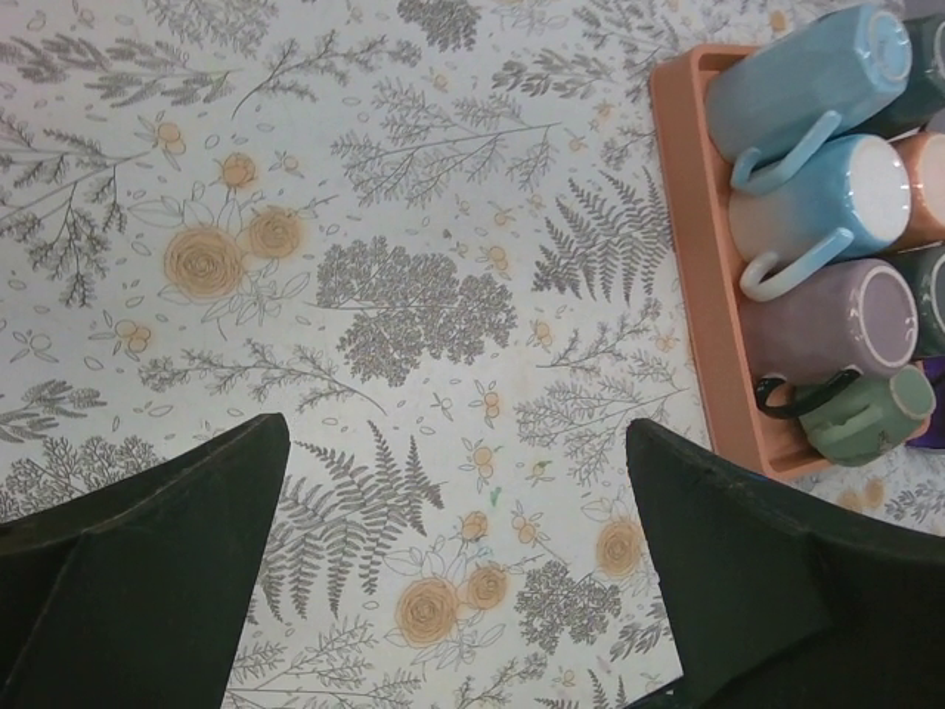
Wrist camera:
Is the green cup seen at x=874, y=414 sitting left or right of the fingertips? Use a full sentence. Measured against the claw, the green cup seen at x=874, y=414 lies right.
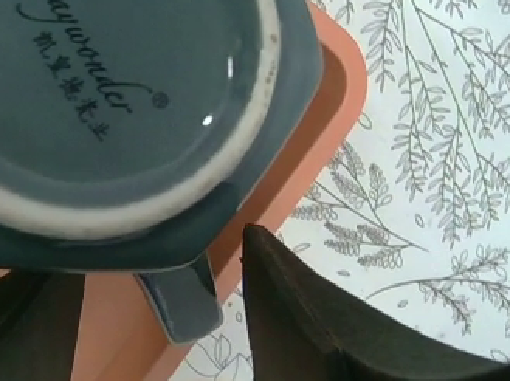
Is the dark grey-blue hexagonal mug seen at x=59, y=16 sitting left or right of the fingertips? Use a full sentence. Measured against the claw, the dark grey-blue hexagonal mug seen at x=59, y=16 lies left.
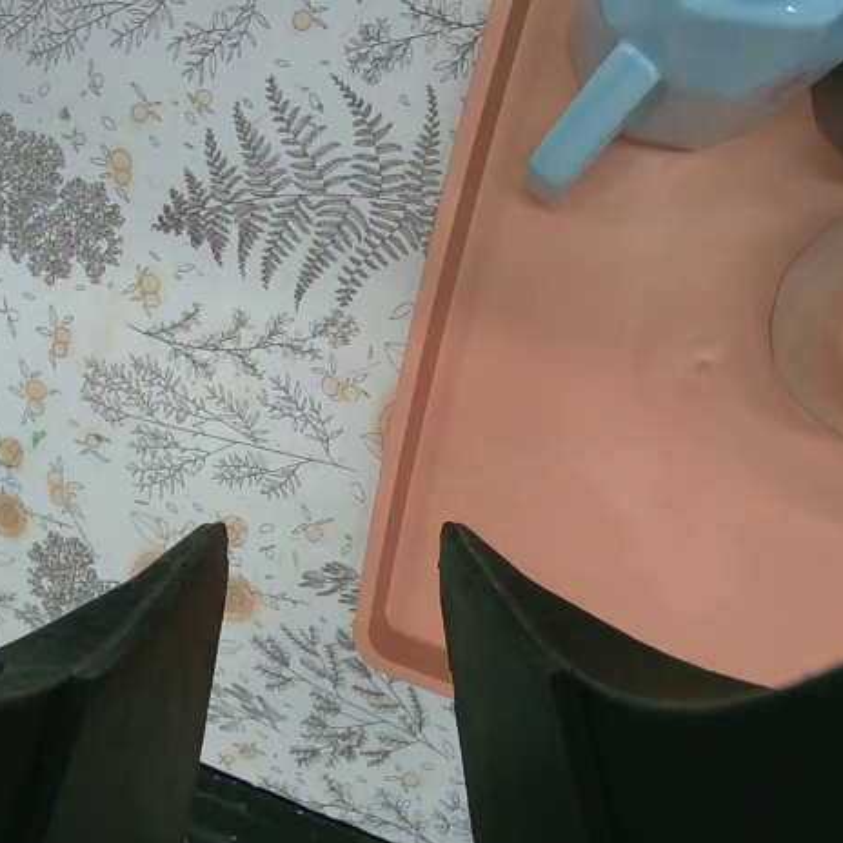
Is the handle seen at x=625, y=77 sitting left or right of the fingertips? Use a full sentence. Measured against the claw, the handle seen at x=625, y=77 lies right.
